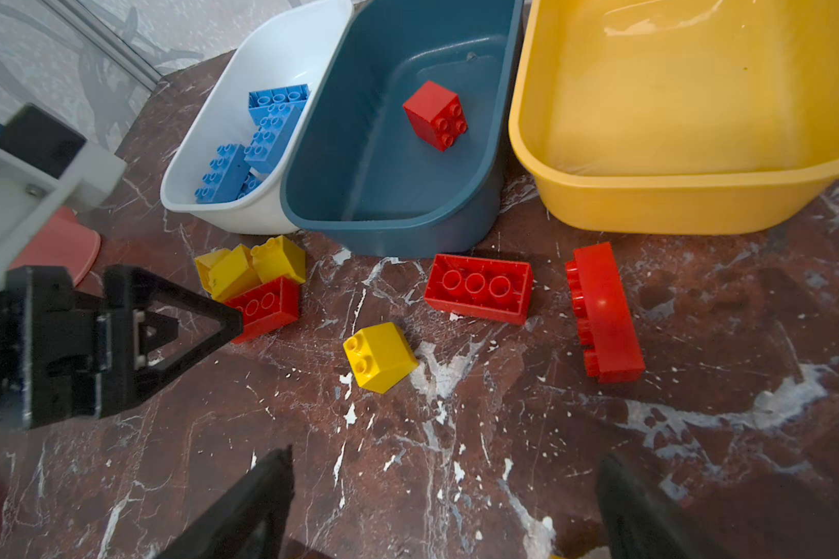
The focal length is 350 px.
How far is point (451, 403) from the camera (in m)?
0.21
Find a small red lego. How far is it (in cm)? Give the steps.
Position in the image: (433, 109)
Opposite edges: (415, 92), (457, 136)
Size in the image = sqrt((457 - 415)^2 + (136 - 92)^2) = 61 px
True size: about 4.8 cm
Distance from the camera = focal length * true size / size in the image = 350 * 4.8 / 61 = 27.5 cm
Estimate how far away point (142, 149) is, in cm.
55.1
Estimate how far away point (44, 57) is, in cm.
56.5
